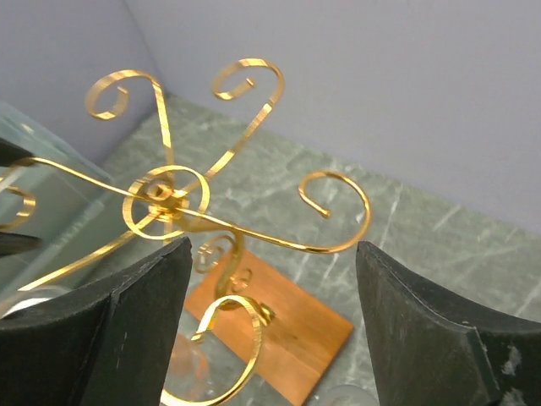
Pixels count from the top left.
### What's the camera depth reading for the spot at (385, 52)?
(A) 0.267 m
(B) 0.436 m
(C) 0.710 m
(B) 0.436 m

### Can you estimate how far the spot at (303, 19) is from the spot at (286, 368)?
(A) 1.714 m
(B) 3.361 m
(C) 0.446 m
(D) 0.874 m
(C) 0.446 m

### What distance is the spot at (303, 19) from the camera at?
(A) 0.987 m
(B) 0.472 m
(B) 0.472 m

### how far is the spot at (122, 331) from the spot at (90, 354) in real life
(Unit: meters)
0.014 m

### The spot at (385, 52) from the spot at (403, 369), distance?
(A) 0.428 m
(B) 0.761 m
(A) 0.428 m

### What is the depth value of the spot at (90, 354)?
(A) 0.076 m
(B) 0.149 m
(A) 0.076 m

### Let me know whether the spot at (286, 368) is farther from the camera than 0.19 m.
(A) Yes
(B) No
(A) Yes

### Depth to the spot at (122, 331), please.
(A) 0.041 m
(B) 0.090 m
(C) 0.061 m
(B) 0.090 m

